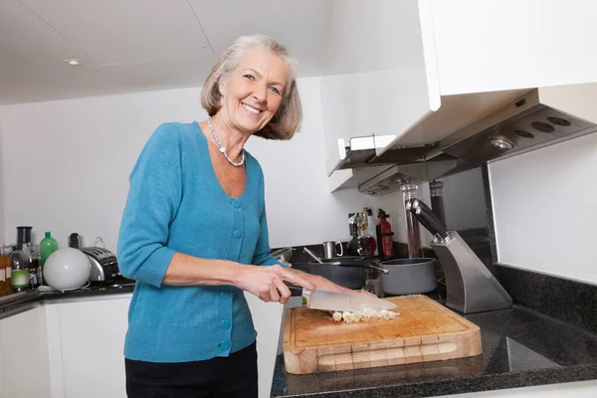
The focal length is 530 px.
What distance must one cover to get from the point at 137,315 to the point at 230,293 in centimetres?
21

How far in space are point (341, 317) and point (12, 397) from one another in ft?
6.35

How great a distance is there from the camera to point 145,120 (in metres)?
3.32

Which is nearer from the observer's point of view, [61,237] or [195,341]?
[195,341]

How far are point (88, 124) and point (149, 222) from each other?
2519mm

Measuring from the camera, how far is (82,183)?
331cm

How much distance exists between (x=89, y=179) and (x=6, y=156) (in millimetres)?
538

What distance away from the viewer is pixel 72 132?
332cm

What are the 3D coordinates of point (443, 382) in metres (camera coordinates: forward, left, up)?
(0.84, -0.23, -0.29)

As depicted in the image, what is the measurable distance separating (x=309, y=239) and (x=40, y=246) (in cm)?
162

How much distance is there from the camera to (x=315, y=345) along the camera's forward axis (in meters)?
0.96

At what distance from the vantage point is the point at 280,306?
8.72ft

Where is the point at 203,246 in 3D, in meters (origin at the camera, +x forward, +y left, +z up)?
(1.19, 0.22, -0.11)

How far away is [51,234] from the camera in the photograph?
328cm

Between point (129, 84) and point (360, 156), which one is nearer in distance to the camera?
point (360, 156)

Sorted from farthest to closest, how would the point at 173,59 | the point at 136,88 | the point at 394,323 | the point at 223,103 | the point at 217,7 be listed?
the point at 136,88 > the point at 173,59 > the point at 217,7 > the point at 223,103 > the point at 394,323

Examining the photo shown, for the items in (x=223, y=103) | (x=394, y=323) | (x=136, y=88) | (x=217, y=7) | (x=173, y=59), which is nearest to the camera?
(x=394, y=323)

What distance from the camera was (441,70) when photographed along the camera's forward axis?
0.83 m

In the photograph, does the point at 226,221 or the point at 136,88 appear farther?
the point at 136,88

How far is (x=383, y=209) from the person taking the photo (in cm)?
309

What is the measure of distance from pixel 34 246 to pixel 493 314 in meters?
2.85

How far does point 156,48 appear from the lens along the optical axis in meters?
2.57

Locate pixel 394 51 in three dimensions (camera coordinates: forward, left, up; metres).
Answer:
(1.03, -0.19, 0.29)
